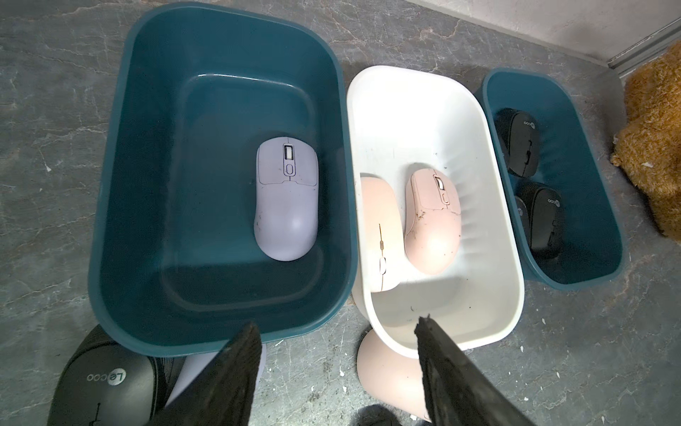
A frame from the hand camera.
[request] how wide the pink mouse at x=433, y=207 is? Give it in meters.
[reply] 0.056 m
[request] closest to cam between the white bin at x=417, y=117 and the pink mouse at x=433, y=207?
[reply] The pink mouse
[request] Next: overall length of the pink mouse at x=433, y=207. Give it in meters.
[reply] 0.109 m
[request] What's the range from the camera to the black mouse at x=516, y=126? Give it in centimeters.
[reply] 32.8 cm
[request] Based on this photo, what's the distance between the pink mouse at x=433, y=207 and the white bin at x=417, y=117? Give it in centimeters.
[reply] 11.4 cm
